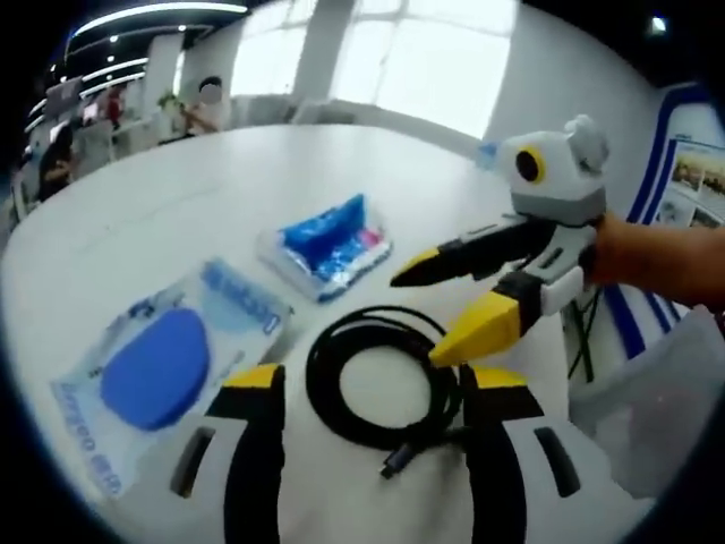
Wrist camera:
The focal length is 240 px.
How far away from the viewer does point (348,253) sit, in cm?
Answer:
The camera is 25.6cm from point (348,253).
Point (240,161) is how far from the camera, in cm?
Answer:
45.2cm or so.
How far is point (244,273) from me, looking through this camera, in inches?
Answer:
Approximately 8.0in.
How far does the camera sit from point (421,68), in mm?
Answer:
Close to 1679mm.
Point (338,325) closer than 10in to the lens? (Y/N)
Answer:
Y
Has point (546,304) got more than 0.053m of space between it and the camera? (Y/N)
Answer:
Y
